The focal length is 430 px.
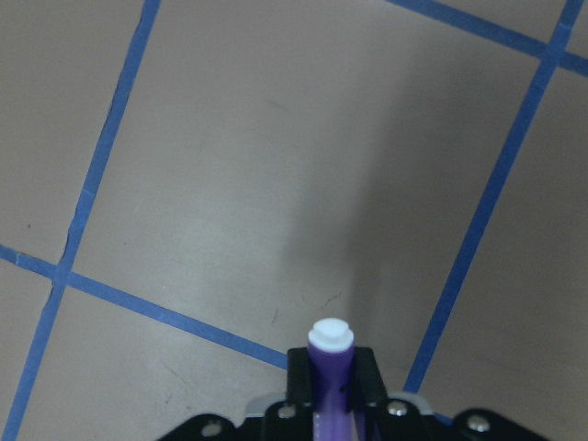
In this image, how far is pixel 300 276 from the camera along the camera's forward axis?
0.276 meters

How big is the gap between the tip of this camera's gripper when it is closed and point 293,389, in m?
0.038

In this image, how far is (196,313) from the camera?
0.921ft

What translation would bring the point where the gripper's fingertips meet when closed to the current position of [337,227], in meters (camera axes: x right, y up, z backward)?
(0.014, 0.054, -0.112)

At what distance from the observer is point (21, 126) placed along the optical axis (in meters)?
0.275

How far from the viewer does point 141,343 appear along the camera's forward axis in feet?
0.931

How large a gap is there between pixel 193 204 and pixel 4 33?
16.2 centimetres

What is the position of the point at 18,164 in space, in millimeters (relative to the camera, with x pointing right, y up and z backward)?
(-181, 37, -277)

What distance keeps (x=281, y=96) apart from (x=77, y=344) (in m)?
0.213

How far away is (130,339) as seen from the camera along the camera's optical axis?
28.4 cm

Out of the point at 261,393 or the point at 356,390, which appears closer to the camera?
the point at 356,390

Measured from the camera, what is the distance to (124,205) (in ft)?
0.907

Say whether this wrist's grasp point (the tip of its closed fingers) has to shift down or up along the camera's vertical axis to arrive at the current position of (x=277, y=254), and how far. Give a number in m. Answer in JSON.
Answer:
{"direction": "up", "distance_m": 0.036}

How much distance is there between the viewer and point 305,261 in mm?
275

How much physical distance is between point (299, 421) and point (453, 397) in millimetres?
208

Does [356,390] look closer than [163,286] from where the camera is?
Yes

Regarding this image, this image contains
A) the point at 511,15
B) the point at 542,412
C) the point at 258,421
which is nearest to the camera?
the point at 258,421

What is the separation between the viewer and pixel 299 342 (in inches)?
11.01

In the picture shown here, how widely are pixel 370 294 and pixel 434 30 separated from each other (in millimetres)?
168

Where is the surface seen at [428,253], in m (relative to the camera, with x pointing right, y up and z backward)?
(0.084, -0.020, -0.271)

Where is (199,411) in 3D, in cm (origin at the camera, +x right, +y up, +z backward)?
(-6.5, -12.7, -28.6)

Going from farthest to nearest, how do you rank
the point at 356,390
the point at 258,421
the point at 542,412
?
the point at 542,412
the point at 356,390
the point at 258,421

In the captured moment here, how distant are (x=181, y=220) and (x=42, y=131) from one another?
0.106m

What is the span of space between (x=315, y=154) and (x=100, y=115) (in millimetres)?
140

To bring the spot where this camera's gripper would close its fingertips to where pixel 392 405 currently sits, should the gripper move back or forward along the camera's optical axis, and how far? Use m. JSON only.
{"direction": "back", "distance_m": 0.047}

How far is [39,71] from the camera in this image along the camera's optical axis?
271 mm
